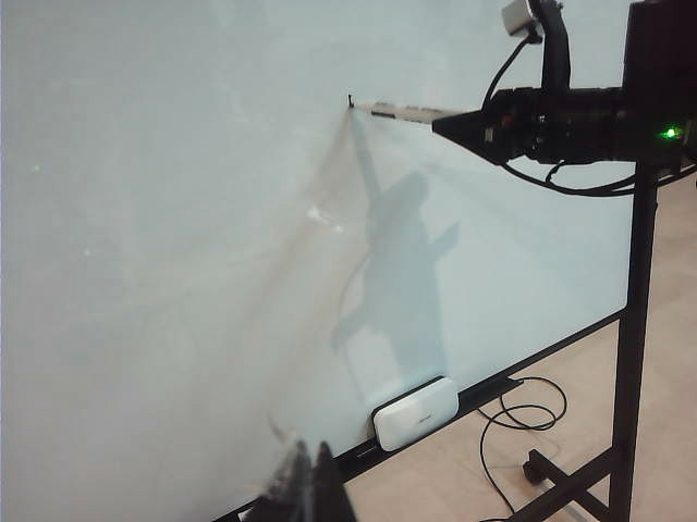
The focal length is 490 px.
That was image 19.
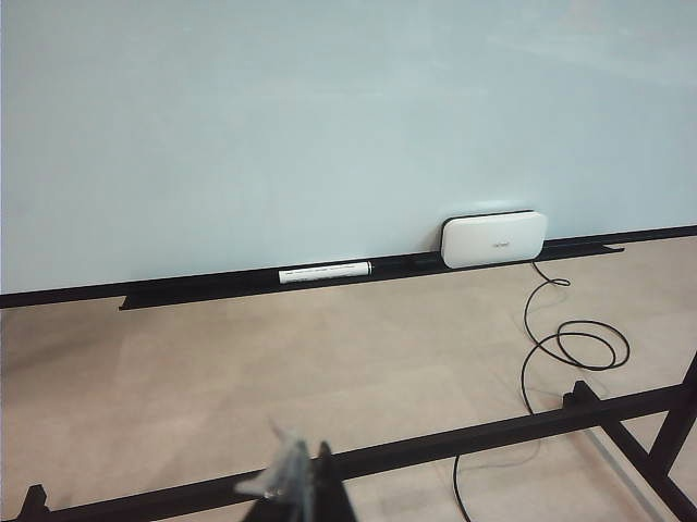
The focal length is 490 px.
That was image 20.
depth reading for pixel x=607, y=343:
153.9 centimetres
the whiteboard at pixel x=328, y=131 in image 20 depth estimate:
50.6 centimetres
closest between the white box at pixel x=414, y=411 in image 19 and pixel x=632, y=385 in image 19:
the white box at pixel x=414, y=411 in image 19
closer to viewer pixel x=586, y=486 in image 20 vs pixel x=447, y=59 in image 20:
pixel x=447, y=59 in image 20
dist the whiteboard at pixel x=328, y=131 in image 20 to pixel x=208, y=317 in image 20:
127.0 centimetres
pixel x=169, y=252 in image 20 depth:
52.9 centimetres
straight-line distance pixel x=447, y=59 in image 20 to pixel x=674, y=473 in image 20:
113.1 centimetres
